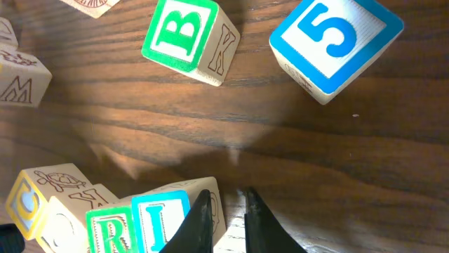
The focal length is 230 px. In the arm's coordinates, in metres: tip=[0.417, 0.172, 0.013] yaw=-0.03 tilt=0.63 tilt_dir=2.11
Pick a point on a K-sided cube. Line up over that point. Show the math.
K-sided cube: at (192, 39)
Spot straight below the gripper: (237, 198)
Gap right in the image ≈ -0.008 m
Gap up in the image ≈ 0.070 m
Image right, in the arm's axes = (cos(yaw), sin(yaw)) = (cos(-0.03), sin(-0.03)) = (1.000, -0.030)
Image up, in the arm's axes = (-sin(yaw), cos(yaw)) = (0.030, 1.000)
Move = gap right · image right + gap up · image up = -0.008 · (1.000, -0.030) + 0.070 · (0.030, 1.000) = (-0.006, 0.070) m
New position = tip + move = (0.417, 0.172) + (-0.006, 0.070) = (0.411, 0.242) m
Length of the move = √((-0.006)² + 0.070²) = 0.070 m
Already lined up (within 0.02 m)? 0.070 ≥ 0.02, so no
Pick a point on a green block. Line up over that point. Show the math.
Green block: at (111, 232)
Spot straight below the gripper: (237, 198)
Gap right in the image ≈ -0.049 m
Gap up in the image ≈ -0.012 m
Image right, in the arm's axes = (cos(yaw), sin(yaw)) = (cos(-0.03), sin(-0.03)) = (1.000, -0.030)
Image up, in the arm's axes = (-sin(yaw), cos(yaw)) = (0.030, 1.000)
Move = gap right · image right + gap up · image up = -0.049 · (1.000, -0.030) + (-0.012) · (0.030, 1.000) = (-0.049, -0.011) m
New position = tip + move = (0.417, 0.172) + (-0.049, -0.011) = (0.368, 0.161) m
Length of the move = √((-0.049)² + (-0.011)²) = 0.050 m
Already lined up (within 0.02 m)? 0.050 ≥ 0.02, so no
